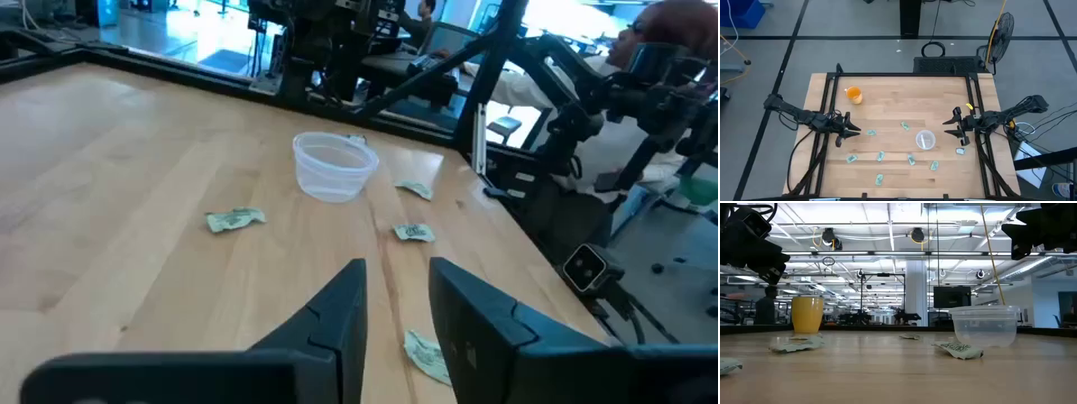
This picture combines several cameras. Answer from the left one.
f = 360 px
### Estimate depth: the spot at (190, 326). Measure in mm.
242 mm

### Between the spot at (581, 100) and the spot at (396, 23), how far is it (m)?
0.440 m

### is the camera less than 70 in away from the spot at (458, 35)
nope

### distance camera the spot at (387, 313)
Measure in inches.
11.8 in

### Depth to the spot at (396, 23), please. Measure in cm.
53.1 cm

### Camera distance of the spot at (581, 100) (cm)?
72.5 cm

